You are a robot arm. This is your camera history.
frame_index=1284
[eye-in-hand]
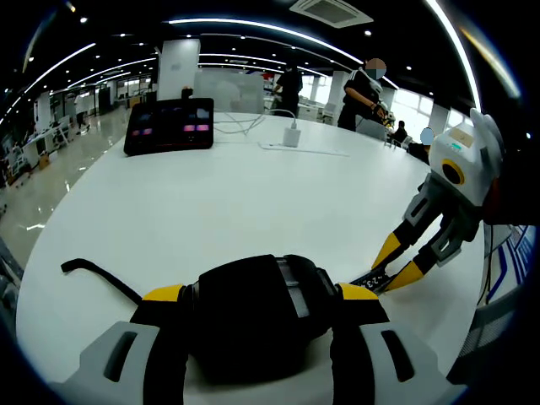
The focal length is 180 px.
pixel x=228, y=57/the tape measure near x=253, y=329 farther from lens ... Pixel x=228, y=57
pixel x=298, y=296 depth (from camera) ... 70 millimeters
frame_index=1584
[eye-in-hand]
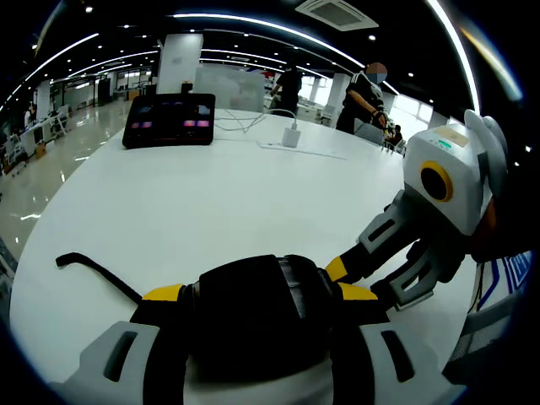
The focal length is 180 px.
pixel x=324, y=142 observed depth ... 685 millimeters
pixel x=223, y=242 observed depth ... 187 millimeters
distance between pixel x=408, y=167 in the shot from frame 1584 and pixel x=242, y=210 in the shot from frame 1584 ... 196 millimeters
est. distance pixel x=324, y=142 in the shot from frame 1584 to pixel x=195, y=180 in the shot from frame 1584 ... 593 millimeters
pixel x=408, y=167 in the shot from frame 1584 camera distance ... 93 millimeters
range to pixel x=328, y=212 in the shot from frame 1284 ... 264 millimeters
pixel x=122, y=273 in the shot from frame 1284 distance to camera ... 126 millimeters
